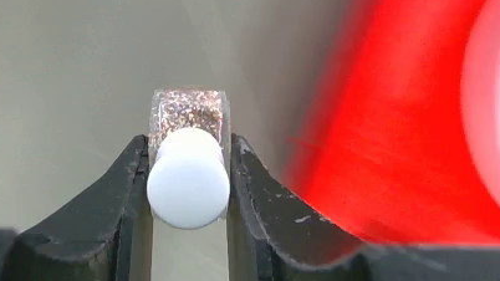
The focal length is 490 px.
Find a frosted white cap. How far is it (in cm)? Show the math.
Position in the image: (188, 178)
Edge pixels: (148, 178), (228, 178)
Size in pixels = 228 - 148 = 80 px
Real size ~ 1.7 cm
Depth = focal length * real size / size in pixels = 490 * 1.7 / 80 = 10.4 cm
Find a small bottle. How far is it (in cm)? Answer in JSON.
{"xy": [188, 128], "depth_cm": 12.0}
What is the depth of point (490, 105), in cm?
27.8
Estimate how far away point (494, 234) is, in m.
0.316
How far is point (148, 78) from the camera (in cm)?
28.5
